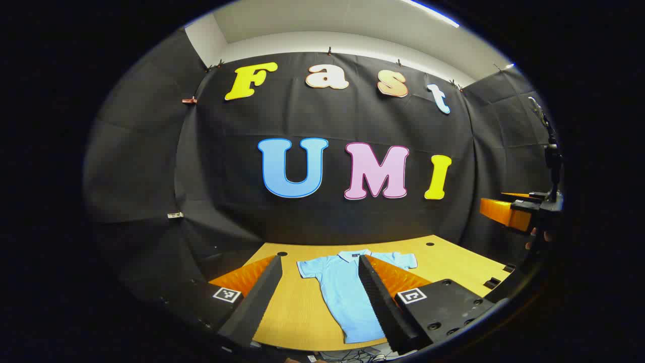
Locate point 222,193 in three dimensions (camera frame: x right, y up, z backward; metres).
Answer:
(-0.519, -0.046, -0.732)

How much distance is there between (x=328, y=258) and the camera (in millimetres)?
653

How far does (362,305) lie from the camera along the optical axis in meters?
0.338

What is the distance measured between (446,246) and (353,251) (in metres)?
0.553

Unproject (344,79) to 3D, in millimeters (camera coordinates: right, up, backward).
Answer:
(131, 678, -717)

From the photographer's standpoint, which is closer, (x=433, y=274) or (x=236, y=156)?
(x=433, y=274)

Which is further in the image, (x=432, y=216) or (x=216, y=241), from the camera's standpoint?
(x=432, y=216)

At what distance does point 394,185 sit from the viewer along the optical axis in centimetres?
77.0

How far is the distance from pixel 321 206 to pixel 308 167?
225 mm

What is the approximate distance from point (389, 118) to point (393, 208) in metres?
0.553

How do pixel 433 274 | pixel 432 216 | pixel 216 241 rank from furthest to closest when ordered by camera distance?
pixel 432 216, pixel 216 241, pixel 433 274

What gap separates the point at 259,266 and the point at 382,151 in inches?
30.70

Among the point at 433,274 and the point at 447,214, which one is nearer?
the point at 433,274

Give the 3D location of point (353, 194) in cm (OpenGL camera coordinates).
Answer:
(15.5, -4.8, -77.2)

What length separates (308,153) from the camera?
73.9cm

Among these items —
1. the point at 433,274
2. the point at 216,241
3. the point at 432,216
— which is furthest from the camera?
the point at 432,216

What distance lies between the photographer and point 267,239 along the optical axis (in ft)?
2.643

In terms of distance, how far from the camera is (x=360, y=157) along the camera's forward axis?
0.751 m

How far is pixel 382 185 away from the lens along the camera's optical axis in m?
0.776

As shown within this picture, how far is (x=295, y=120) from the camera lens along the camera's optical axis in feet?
2.377

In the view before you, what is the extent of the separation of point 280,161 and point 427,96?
1023 mm

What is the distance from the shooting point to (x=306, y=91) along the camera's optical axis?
2.340 feet

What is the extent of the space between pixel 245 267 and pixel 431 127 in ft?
3.517
